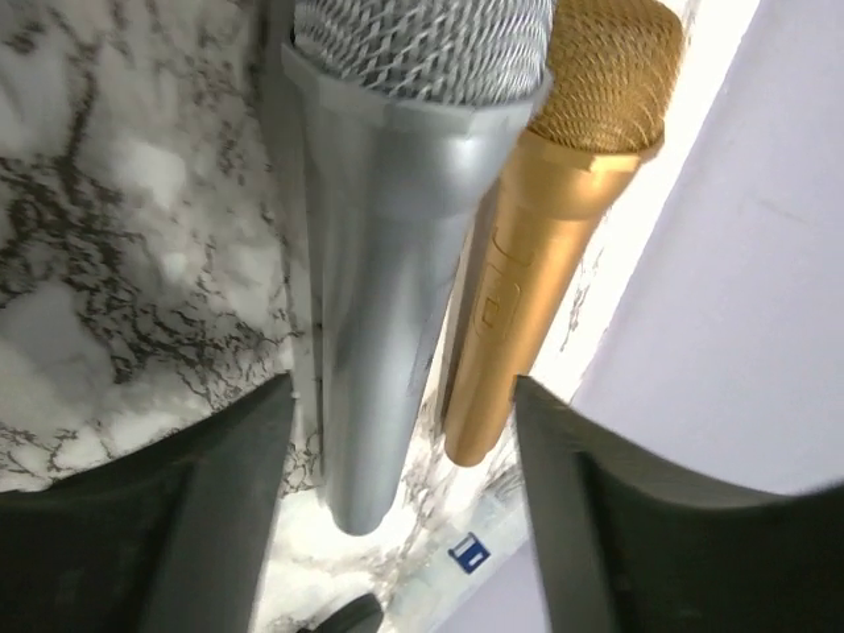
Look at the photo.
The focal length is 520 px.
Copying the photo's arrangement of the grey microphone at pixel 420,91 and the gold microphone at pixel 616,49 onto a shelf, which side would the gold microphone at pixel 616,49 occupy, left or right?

right

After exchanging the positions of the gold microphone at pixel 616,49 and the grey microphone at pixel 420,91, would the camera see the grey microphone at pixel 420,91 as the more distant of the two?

yes

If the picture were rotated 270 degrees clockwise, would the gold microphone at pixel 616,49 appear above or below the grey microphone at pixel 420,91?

above

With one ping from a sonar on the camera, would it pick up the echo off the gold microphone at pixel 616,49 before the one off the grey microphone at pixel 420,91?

no

